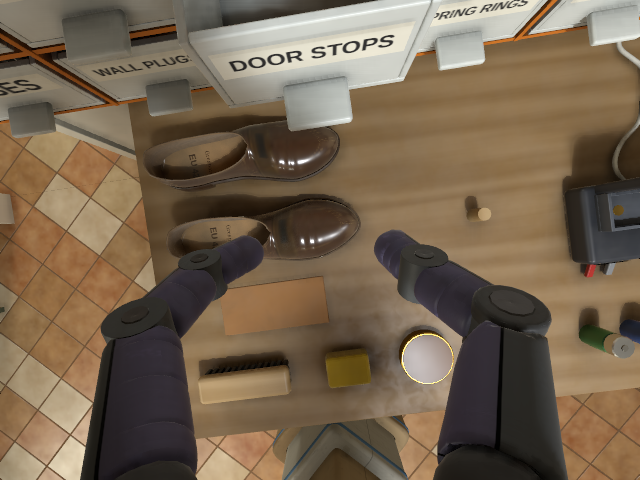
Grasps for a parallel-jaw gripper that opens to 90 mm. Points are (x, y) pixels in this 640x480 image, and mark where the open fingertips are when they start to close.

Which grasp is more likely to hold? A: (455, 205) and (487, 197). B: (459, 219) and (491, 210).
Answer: B

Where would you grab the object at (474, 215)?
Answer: [[473, 203], [476, 228]]

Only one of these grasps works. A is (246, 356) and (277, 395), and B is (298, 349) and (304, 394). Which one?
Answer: A

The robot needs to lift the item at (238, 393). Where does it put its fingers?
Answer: [[243, 354], [245, 401]]

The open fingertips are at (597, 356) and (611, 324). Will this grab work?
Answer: Yes

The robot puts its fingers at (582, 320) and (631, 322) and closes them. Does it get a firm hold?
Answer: No

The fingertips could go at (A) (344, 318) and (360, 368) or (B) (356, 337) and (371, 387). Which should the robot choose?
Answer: B

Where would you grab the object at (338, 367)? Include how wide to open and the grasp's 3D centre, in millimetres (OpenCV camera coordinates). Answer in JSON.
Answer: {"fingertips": [[342, 341], [351, 388]], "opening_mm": 81, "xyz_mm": [45, 209, 488]}

